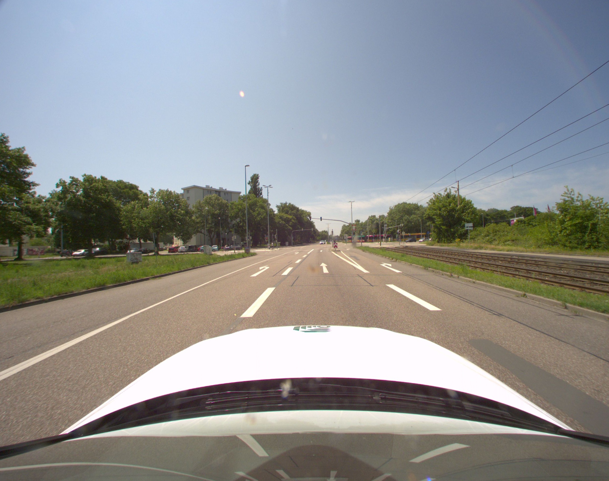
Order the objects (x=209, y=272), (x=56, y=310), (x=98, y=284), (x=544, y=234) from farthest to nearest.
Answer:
(x=544, y=234) > (x=209, y=272) > (x=98, y=284) > (x=56, y=310)

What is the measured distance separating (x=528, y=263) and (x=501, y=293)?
10.0 metres

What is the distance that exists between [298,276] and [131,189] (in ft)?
254

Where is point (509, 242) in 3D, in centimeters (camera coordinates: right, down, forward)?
(2318, 38, 2632)

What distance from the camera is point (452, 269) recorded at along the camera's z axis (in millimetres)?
10578

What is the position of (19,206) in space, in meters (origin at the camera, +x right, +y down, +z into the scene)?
(-47.75, -5.34, 37.59)

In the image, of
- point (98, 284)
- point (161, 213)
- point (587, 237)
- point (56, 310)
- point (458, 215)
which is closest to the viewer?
point (56, 310)

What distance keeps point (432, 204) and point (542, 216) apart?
16.6 m

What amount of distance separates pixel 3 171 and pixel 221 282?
33.5 meters

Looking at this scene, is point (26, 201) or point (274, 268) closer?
point (274, 268)

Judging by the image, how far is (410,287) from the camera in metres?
7.33

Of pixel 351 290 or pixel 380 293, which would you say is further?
pixel 351 290

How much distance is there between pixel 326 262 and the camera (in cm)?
1631

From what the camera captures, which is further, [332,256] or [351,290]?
[332,256]

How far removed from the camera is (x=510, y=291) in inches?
256

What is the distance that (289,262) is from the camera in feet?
57.0

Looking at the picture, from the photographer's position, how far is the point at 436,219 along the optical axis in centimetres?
4324

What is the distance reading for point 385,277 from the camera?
9.47 meters

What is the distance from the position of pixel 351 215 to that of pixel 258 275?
225 feet

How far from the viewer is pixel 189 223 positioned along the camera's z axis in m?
44.7

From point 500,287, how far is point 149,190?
47.4 meters

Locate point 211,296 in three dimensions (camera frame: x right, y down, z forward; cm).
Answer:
(-293, 170, 686)

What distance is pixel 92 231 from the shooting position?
117 ft
